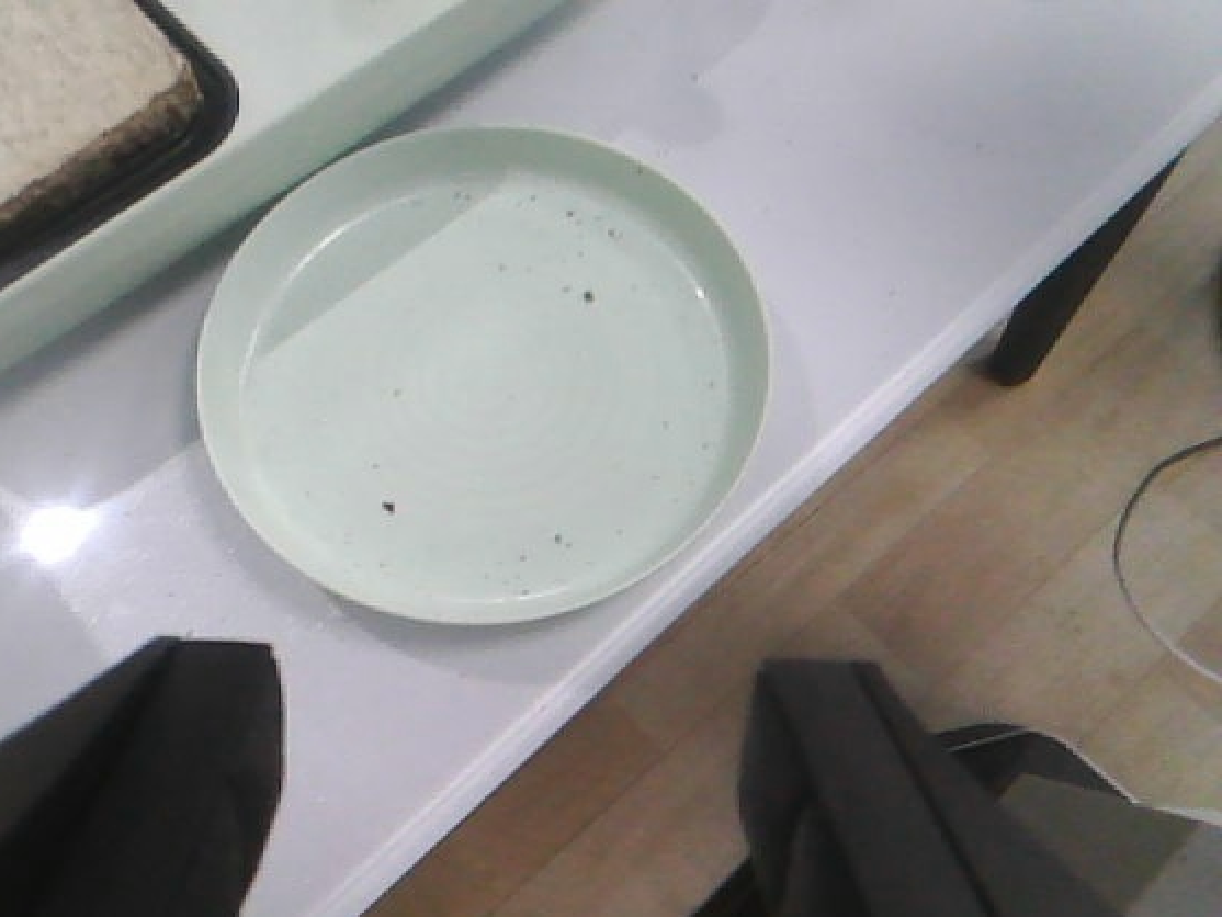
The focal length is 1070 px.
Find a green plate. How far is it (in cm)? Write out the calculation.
Pixel: (483, 352)
Opposite edges: (198, 376), (766, 376)
Size in the image = 766 - 198 = 568 px
True size ~ 18.2 cm
Distance = focal length * true size / size in the image = 1070 * 18.2 / 568 = 34.3 cm
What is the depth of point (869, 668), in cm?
10.6
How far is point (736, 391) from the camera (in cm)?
35.1
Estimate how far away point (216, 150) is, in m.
0.336
